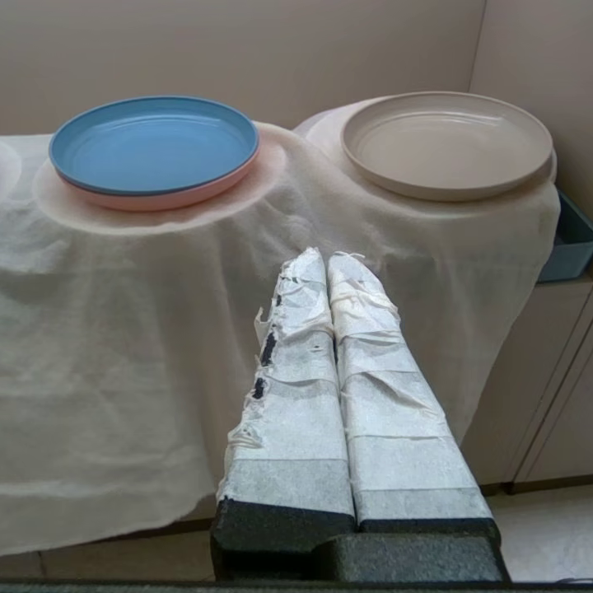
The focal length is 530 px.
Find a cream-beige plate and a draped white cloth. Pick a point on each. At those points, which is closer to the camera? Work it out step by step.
Cream-beige plate: pixel (445, 142), depth ≈ 55.5 cm
Draped white cloth: pixel (0, 345), depth ≈ 43.5 cm
Compare the depths: 43.5 < 55.5
Closer to the camera: draped white cloth
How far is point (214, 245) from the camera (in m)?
0.450
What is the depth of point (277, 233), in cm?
47.2
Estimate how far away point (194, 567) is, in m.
0.719
